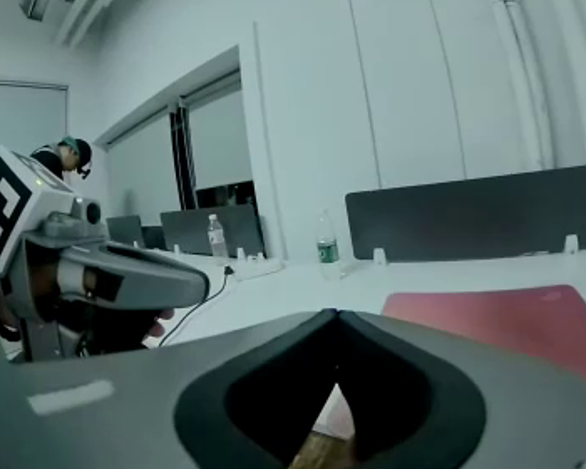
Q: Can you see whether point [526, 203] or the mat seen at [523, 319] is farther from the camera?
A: Point [526, 203].
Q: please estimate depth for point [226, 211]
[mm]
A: Approx. 1165mm.
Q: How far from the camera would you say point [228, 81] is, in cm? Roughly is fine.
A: Approx. 133cm.
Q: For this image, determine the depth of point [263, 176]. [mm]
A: Approx. 1106mm.
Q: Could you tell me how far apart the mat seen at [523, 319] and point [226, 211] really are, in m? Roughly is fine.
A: Approx. 1.12m.
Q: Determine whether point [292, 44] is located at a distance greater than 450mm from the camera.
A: Yep.
